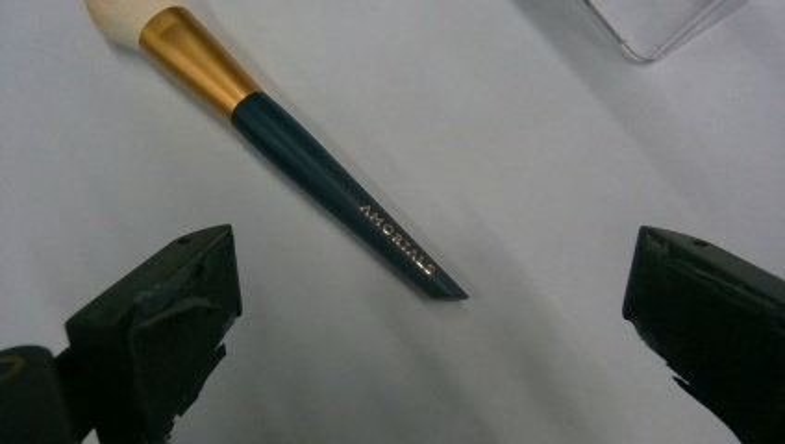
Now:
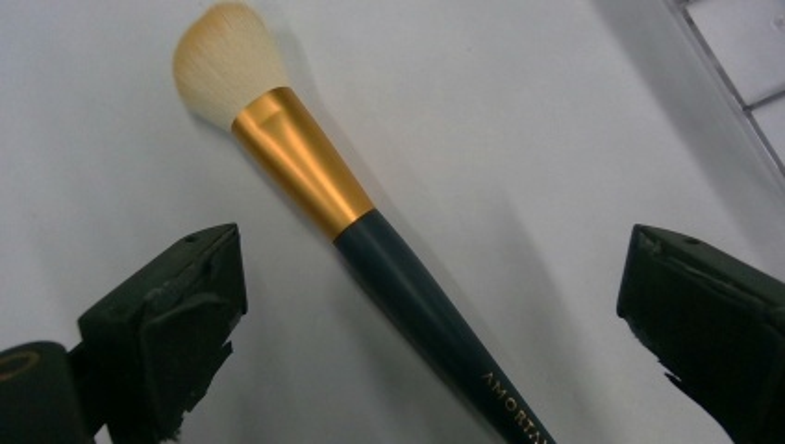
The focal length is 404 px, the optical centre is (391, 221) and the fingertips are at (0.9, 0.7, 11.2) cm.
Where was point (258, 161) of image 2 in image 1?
[168, 71]
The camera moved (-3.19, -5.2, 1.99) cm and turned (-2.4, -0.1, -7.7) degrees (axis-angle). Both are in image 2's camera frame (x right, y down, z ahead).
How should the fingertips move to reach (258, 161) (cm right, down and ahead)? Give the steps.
In image 1: (168, 71)
Lens distortion: small
Without the rotation = (168, 71) rotated by (2.4, 0.1, 7.7) degrees = (188, 22)
Shift in y = 22 − 161 = -139 px
Pixels from centre = 22 − 221 = -199 px
Depth = (focal length × move down − pixels from centre × move ahead) / shift = (404 × (-5.2) − (-199) × 1.99) / (-139) = (-2100.8 − (-396.01)) / (-139) = -1704.79 / (-139) = 12.3 cm
Right of the camera = (x − centre x) × depth / focal length = (258 − 391) × 12.3 / 404 = -4.0 cm
Down from the camera = (y − centre y) × depth / focal length = (161 − 221) × 12.3 / 404 = -1.8 cm
Offset = (right, down, depth) − fingertips = (-4.0, -1.8, 12.3) − (0.9, 0.7, 11.2) = (-4.9, -2.5, 1.1) cm
Between the fingers? no
